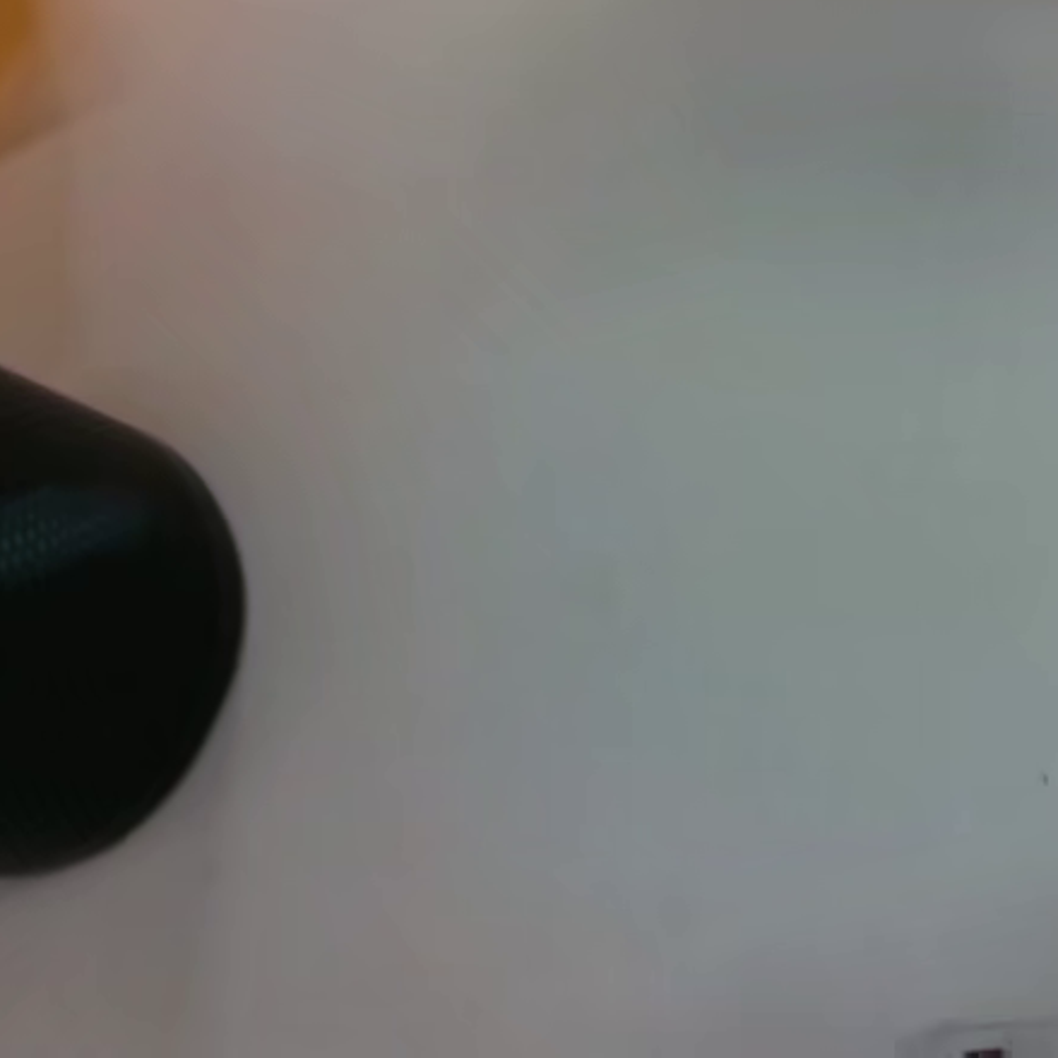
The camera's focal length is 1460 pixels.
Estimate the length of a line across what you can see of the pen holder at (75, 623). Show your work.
True size ≈ 6.7 cm
Opposite edges: (111, 419), (111, 845)
Apparent size = 845 − 419 = 426 px
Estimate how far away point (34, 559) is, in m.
0.20
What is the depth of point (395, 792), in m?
0.23
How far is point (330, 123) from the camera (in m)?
0.26
